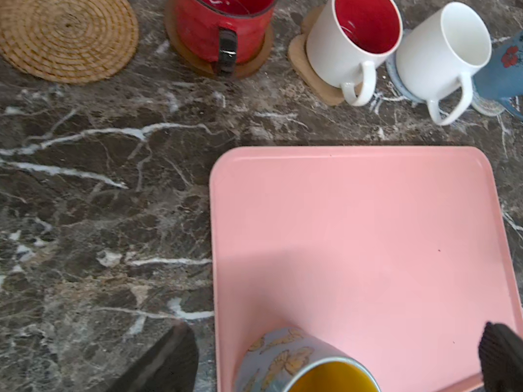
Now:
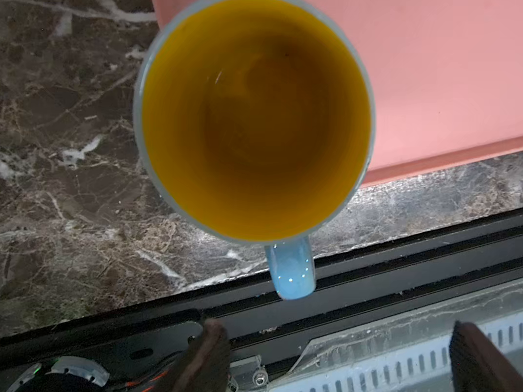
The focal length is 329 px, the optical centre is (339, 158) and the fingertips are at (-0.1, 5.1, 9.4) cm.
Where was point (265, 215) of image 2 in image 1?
out of view
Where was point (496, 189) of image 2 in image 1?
out of view
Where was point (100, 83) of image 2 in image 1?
[151, 371]
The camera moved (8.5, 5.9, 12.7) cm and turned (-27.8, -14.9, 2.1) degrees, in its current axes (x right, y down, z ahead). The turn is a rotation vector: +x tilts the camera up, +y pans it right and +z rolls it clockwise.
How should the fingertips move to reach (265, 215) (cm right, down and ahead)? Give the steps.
Match in image 1: out of view, so can't triangulate
Depth ≈ 14.4 cm
Right of the camera ≈ -3.2 cm
Down from the camera ≈ 2.3 cm
From the fingertips = (right, down, depth) - fingertips = (-3.2, 2.3, 14.4) - (-0.1, 5.1, 9.4) = (-3.1, -2.8, 5.0) cm
Between the fingers? no
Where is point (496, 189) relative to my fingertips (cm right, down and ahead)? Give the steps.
Match in image 1: out of view, so can't triangulate
Depth ≈ 27.7 cm
Right of the camera ≈ 13.3 cm
Down from the camera ≈ 2.4 cm
From the fingertips = (right, down, depth) - fingertips = (13.3, 2.4, 27.7) - (-0.1, 5.1, 9.4) = (13.4, -2.7, 18.3) cm
Between the fingers? no
